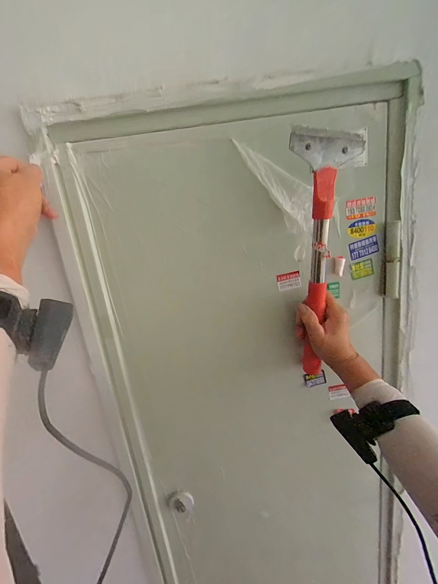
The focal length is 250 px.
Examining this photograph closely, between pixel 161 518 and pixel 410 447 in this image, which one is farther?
pixel 161 518

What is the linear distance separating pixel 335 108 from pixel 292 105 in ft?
0.228

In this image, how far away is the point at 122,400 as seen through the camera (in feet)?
1.514

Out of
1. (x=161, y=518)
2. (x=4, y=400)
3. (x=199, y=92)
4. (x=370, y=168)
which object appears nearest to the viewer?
(x=4, y=400)

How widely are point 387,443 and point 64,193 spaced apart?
573mm

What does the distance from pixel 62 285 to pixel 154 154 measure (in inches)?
9.90

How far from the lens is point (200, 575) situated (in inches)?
22.44

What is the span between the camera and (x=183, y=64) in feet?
1.132

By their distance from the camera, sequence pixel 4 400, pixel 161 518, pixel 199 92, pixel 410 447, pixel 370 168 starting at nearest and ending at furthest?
pixel 4 400
pixel 410 447
pixel 199 92
pixel 370 168
pixel 161 518

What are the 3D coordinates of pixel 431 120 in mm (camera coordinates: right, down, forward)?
(315, -253, 367)

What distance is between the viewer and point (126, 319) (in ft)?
1.436

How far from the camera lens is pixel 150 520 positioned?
0.522 metres

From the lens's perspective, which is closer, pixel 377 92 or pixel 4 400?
pixel 4 400

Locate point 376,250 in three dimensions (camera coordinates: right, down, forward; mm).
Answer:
(274, -72, 431)

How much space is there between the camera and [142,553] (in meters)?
0.531

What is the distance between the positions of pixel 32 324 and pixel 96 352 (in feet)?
0.668

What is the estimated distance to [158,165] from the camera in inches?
15.09

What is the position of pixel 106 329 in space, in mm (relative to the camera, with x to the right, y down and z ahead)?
(-195, 65, 429)

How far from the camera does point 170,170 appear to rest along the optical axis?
386mm

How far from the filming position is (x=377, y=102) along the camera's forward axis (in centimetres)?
37.2

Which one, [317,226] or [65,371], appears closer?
[317,226]

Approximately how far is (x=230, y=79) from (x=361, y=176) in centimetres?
24.6

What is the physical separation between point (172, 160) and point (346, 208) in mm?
291
